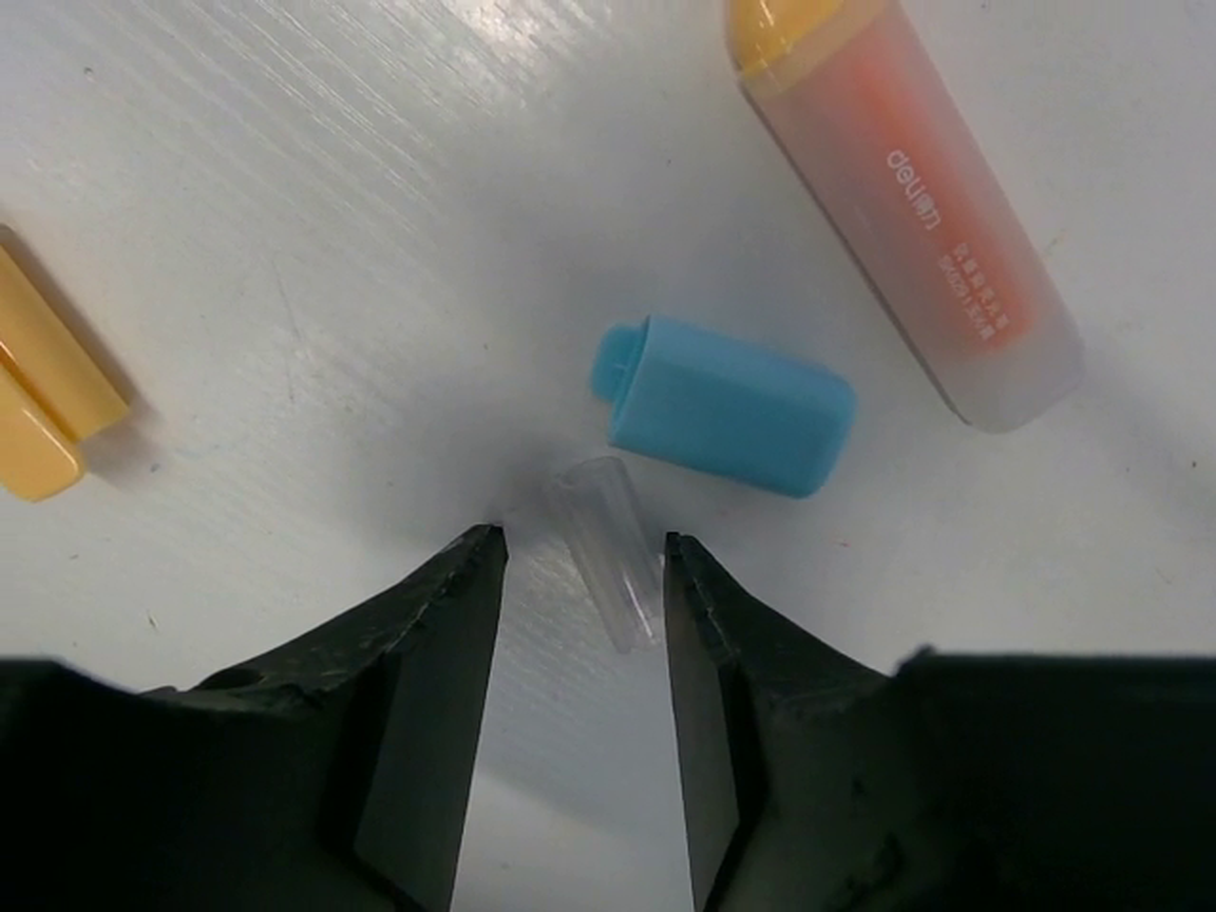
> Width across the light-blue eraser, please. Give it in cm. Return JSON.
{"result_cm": 2.3}
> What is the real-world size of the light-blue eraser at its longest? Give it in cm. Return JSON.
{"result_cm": 4.6}
